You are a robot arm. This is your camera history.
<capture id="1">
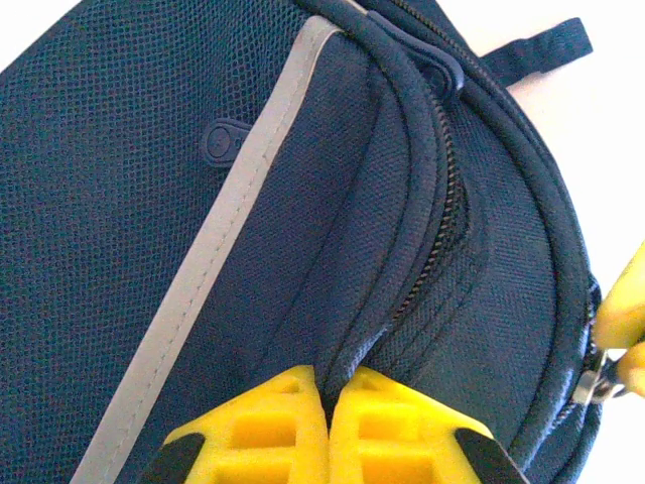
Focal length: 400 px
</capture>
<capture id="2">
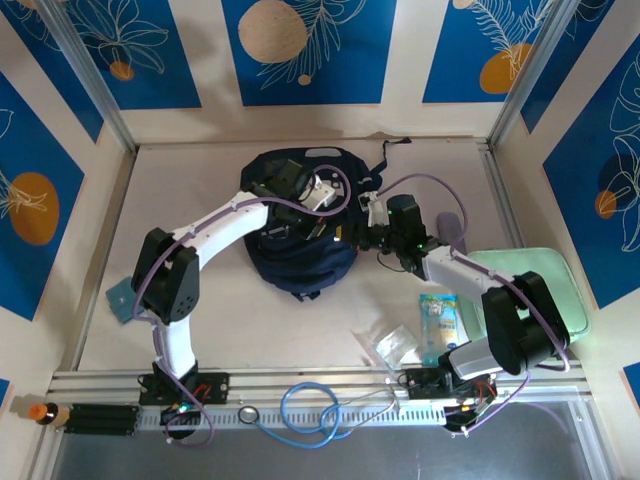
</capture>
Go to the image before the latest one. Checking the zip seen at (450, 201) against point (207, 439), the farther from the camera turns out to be the zip seen at (450, 201).
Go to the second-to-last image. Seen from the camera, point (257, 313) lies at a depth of 11 cm.
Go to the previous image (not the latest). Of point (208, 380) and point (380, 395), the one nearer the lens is point (380, 395).
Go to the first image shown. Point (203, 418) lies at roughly 7 cm from the camera.
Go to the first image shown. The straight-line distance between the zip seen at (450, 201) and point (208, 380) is 8 cm.
